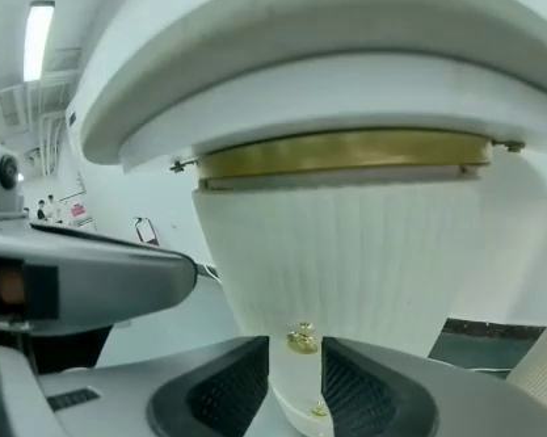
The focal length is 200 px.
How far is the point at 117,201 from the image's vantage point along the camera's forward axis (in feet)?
6.393

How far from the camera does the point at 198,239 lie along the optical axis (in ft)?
4.209

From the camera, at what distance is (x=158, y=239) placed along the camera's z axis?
1629 millimetres

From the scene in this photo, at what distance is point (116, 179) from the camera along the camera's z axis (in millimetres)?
1781

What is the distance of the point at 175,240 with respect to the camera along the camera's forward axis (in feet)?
4.822

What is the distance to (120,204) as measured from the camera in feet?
6.270

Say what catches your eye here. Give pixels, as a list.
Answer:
- small gold knob (301, 337)

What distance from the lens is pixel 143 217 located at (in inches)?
64.64
